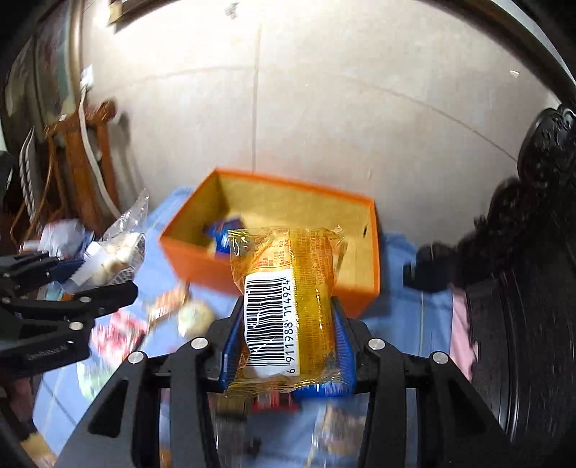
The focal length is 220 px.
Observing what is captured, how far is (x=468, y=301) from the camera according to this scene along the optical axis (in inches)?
13.20

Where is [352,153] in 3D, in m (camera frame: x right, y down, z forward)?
(0.111, -0.163, 0.360)

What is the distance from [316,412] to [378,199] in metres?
0.39

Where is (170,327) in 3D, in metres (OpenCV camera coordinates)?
(-0.204, 0.140, 0.319)

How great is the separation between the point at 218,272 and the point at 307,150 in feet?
0.87

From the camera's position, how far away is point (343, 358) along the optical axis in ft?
0.25

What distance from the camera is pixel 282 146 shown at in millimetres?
394

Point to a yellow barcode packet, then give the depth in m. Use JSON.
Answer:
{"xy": [288, 295], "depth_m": 0.098}

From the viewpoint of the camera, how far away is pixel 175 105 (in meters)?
0.38

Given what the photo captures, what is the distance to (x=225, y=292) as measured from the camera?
0.37m

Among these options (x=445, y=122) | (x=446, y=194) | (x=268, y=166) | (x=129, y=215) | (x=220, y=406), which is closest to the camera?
(x=129, y=215)

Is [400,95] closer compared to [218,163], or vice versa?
[400,95]

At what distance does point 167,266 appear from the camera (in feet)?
1.30

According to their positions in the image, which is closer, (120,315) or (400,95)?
(400,95)

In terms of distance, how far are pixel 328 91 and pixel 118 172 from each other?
78.0cm

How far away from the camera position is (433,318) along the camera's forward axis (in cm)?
36.5

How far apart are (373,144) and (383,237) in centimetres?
21.1

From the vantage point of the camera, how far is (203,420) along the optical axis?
0.132 feet
